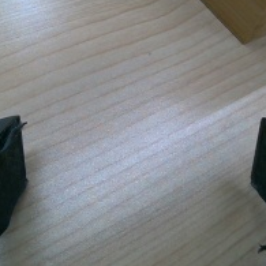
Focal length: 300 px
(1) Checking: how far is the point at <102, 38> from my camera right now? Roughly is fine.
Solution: The depth of the point at <102, 38> is 136 mm.
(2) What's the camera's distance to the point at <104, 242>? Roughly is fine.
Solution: From the lens, the point at <104, 242> is about 96 mm away.
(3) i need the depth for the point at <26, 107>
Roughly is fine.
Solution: By my estimate, the point at <26, 107> is 115 mm from the camera.
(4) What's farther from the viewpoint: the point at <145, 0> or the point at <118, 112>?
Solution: Comparing the point at <145, 0> with the point at <118, 112>, the object at greater depth is the point at <145, 0>.
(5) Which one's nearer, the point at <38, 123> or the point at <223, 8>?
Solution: Comparing how far the point at <38, 123> and the point at <223, 8> are from the camera, the nearer is the point at <38, 123>.
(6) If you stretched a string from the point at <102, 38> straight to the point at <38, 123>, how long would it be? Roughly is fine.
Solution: The direct distance between the point at <102, 38> and the point at <38, 123> works out to 52 mm.
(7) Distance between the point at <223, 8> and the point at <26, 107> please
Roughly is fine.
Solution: The real-world distance between the point at <223, 8> and the point at <26, 107> is approximately 105 mm.
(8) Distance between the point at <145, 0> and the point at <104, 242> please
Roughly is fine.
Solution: distance from the point at <145, 0> to the point at <104, 242> is roughly 119 mm
